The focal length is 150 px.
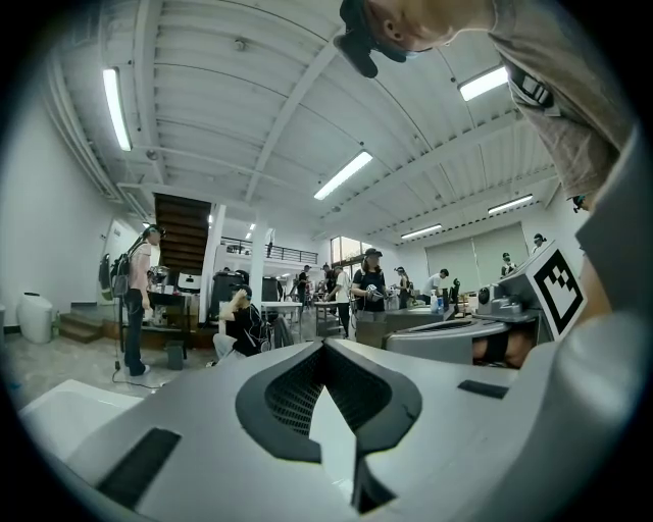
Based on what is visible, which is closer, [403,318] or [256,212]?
[403,318]

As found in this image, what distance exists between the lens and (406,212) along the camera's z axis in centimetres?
352.4

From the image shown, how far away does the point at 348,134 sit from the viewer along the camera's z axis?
162.6 centimetres

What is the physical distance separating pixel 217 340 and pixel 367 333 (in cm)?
171.6

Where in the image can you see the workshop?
(368, 285)

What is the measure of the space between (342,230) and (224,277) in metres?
3.180

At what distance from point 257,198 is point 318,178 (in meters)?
1.401

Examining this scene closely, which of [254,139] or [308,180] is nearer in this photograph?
[254,139]

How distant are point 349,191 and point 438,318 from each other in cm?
265.5

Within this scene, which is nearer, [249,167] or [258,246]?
[249,167]

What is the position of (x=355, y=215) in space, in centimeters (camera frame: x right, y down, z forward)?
(78.4, -113.4, 377.2)

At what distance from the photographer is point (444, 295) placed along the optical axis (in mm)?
1159

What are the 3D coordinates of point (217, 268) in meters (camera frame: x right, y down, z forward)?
(-2.879, 0.238, 3.617)

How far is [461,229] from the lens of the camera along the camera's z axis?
3.925m

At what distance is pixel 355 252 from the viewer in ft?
15.672

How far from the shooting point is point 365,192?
276.9 cm

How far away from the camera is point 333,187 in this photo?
7.307 feet

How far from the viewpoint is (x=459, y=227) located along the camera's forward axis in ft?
13.031
